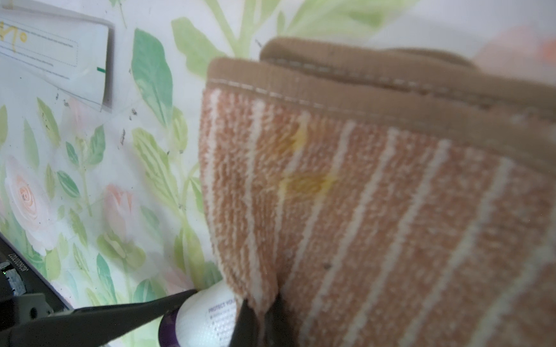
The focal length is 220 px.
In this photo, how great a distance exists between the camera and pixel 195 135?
120 millimetres

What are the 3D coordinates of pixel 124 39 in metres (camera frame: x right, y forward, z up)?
(-0.095, 0.125, 0.077)

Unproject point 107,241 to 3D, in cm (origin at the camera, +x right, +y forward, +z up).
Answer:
(-15.0, 17.8, -5.6)

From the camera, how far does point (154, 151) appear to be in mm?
134

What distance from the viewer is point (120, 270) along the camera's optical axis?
0.179m

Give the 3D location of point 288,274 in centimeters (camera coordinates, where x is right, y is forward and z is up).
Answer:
(0.4, 8.8, -3.8)

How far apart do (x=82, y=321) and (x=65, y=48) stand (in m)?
0.161

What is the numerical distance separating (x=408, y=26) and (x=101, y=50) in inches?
6.55

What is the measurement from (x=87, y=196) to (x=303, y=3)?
214mm

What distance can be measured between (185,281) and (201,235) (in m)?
0.042

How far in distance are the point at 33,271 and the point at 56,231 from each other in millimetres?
112

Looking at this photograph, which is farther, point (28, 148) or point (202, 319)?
point (28, 148)

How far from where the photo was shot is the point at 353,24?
0.084m

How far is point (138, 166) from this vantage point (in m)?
0.143

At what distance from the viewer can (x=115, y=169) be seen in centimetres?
15.3

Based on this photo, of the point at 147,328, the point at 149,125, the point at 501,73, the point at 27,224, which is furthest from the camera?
the point at 27,224

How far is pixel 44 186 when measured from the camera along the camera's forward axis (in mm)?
202

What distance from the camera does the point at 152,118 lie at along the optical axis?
129 mm

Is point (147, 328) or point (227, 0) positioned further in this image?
point (147, 328)

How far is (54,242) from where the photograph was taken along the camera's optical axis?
21.9cm

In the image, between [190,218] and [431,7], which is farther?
[190,218]

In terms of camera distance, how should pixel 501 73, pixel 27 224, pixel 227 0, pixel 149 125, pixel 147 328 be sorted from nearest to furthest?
pixel 501 73 < pixel 227 0 < pixel 149 125 < pixel 147 328 < pixel 27 224
